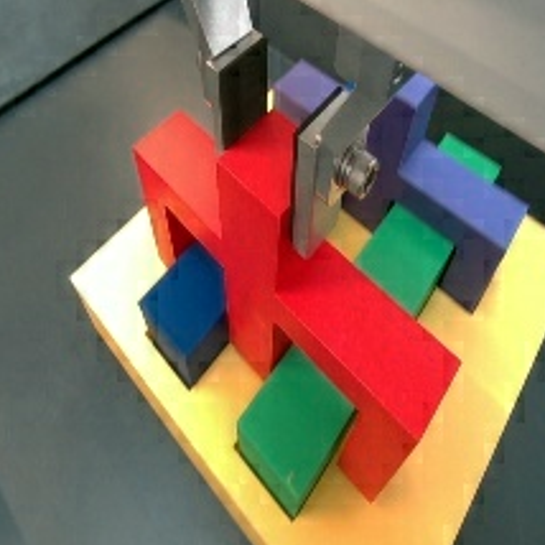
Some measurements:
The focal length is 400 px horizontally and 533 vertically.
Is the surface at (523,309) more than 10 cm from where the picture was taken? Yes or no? Yes.
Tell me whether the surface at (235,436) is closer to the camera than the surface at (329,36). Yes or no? Yes.
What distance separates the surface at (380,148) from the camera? About 22.7 cm.
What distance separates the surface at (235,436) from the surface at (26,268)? About 21.8 cm.
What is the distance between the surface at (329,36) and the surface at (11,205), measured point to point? About 31.2 cm.
